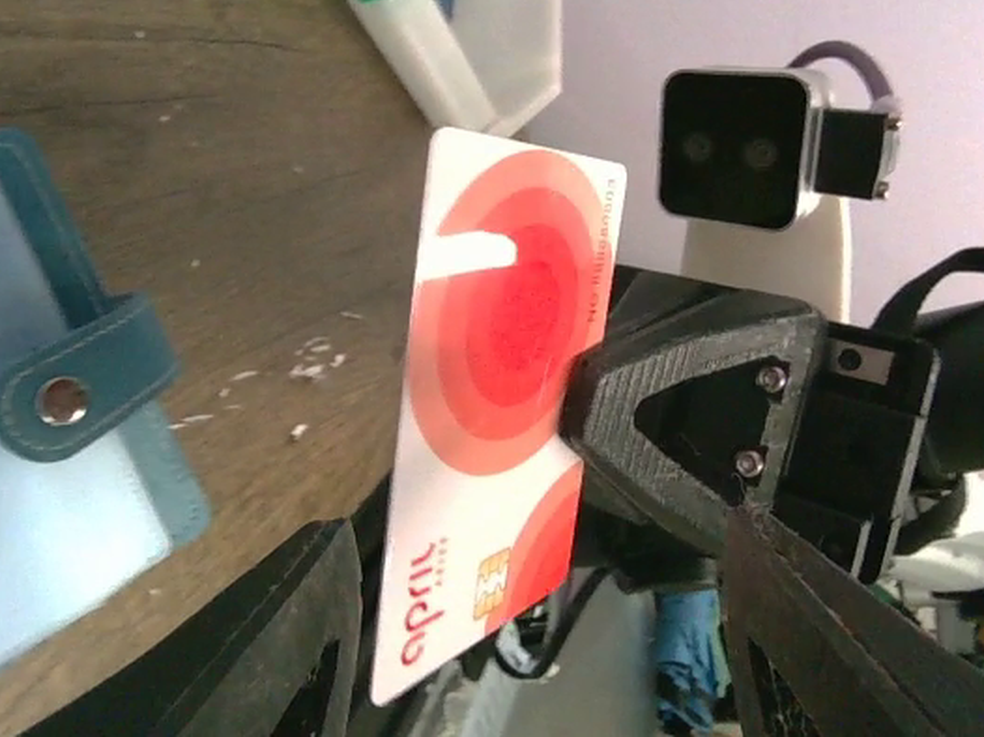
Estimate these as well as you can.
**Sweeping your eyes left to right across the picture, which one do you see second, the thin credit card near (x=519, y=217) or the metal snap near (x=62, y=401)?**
the thin credit card

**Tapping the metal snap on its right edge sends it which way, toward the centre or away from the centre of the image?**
away from the centre

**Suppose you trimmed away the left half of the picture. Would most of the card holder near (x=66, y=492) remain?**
no

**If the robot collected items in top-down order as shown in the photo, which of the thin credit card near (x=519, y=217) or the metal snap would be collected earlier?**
the thin credit card

